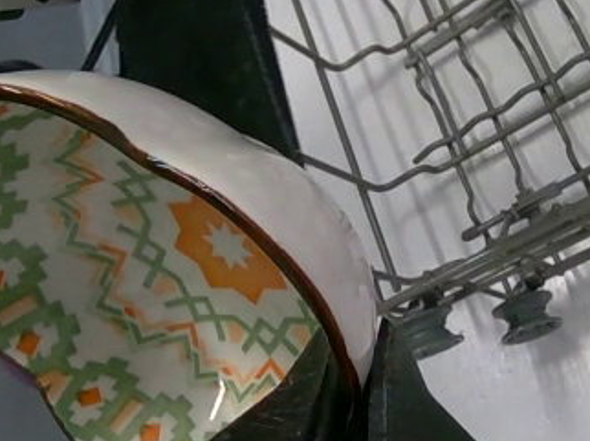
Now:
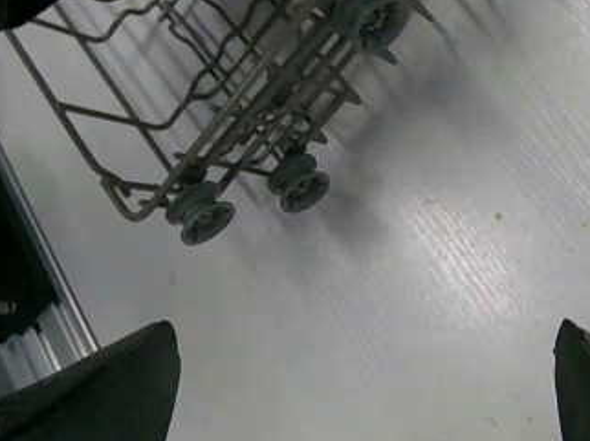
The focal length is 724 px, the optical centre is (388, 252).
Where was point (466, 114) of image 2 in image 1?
out of view
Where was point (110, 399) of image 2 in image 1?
on the gripper
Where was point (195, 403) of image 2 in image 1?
out of view
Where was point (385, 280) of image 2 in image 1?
out of view
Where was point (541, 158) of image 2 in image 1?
out of view
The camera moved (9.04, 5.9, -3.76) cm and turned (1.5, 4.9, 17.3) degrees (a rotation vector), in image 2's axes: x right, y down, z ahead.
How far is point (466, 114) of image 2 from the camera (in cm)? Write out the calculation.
Match in image 1: out of view, so can't triangulate
Depth by eye: about 37.2 cm
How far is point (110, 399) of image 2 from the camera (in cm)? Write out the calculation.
Match in image 1: it moves with the camera, so can't triangulate
Depth by eye: about 11.4 cm
